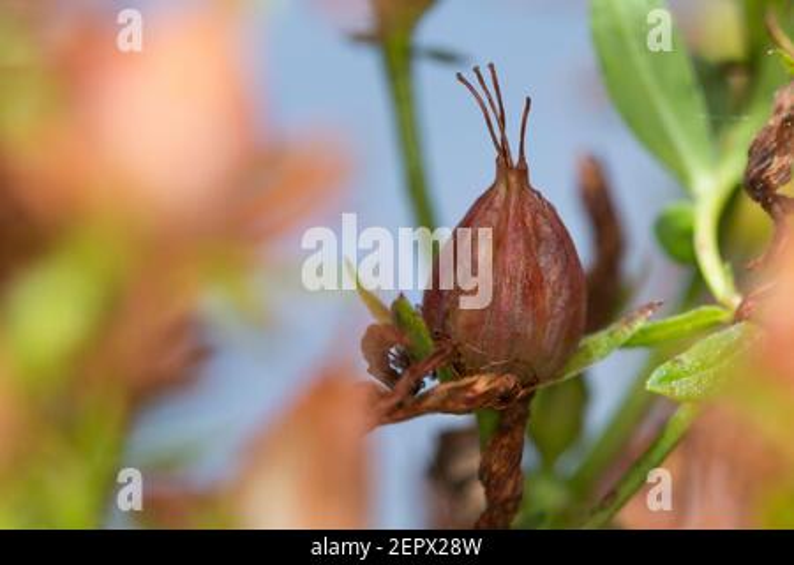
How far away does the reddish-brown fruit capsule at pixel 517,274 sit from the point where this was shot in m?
0.123
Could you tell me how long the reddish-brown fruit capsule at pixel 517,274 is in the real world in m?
0.015
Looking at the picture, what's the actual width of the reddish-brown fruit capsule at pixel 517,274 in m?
0.007
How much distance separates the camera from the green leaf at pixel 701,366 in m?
0.125
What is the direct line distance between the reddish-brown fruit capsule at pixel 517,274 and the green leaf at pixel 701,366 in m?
0.010
